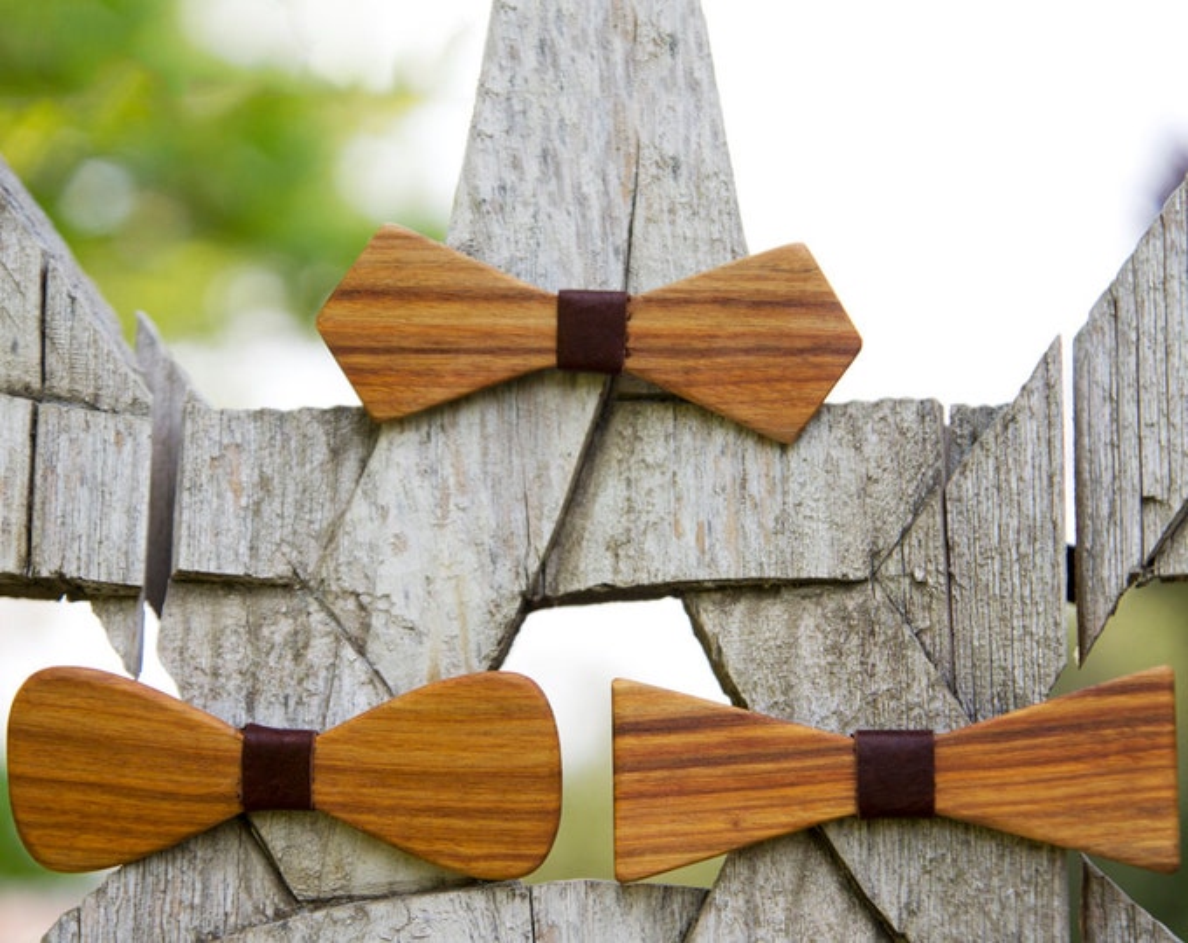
The span of the dark leather center band located at [895, 772] from edge to edge is 1.6 centimeters.
The scene depth at the dark leather center band located at [895, 772] is 41.9 centimeters.
The real-world length of the wooden bow tie located at [897, 774] comes to approximately 11.4 centimeters.
